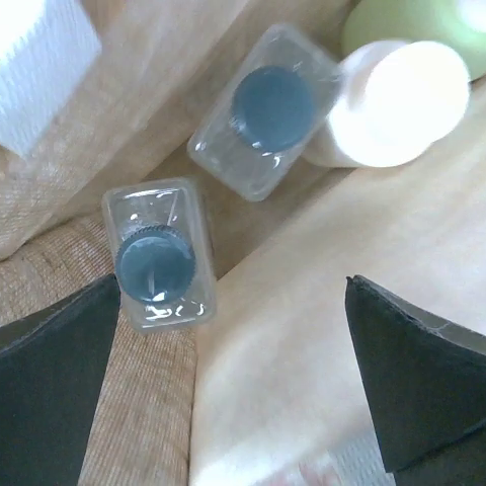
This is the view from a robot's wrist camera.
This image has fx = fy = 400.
Is the gripper's aim off the cream bottle at <396, 102> by no more than 5 cm? True or false?
=> False.
how far ahead of the gripper tips is the cream bottle at <396, 102> along its axis
(Unit: cm)
=> 8.9
How far does the arm still need to advance before the fingertips are even with the green bottle at <418, 25>? (Unit: cm)
=> 15.2
